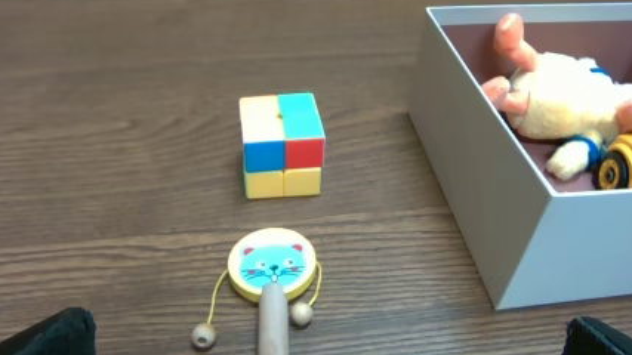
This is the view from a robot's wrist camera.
measured distance the surface at column 583, row 145 to the surface at column 483, row 266 - 0.130 m.
camera range to the surface at column 434, row 178 - 0.341 m.
Euclidean distance the surface at column 31, row 36 to the surface at column 434, row 178 - 0.415 m.
the surface at column 483, row 266 camera distance - 0.277 m.
